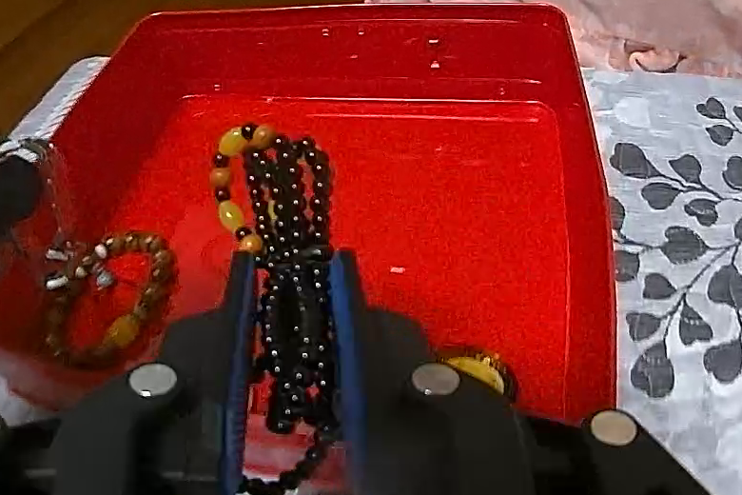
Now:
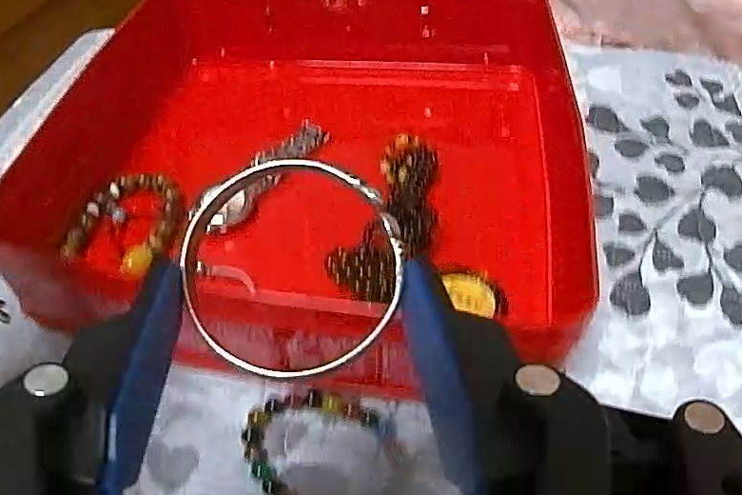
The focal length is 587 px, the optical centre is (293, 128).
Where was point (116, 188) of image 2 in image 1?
[102, 248]
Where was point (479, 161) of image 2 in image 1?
[493, 214]
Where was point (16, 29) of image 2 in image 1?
[26, 36]
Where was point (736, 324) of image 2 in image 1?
out of view
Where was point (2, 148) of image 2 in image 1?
out of view
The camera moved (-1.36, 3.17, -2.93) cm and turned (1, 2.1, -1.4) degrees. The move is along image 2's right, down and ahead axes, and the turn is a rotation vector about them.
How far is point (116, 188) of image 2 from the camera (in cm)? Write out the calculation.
Match in image 1: (102, 248)
Lens distortion: too large to triangulate
Estimated depth ~ 31.7 cm
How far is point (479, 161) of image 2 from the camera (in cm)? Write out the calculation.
Match in image 1: (493, 214)
Lens distortion: too large to triangulate
Estimated depth ~ 30.7 cm
